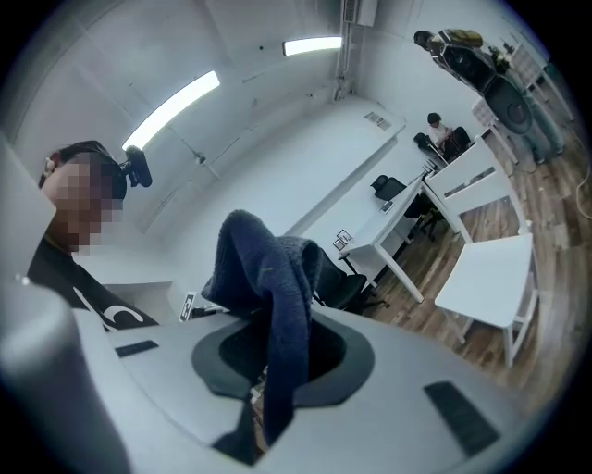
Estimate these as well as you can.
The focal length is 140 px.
camera-to-pixel x=279, y=154 distance:
2.24 m.
true distance pixel x=279, y=154 to pixel x=375, y=214:
1.85 m.
pixel x=418, y=205/pixel x=183, y=230 closer to camera:
Pixel x=418, y=205.
pixel x=355, y=209 to pixel x=418, y=205 dist:
0.91 m.
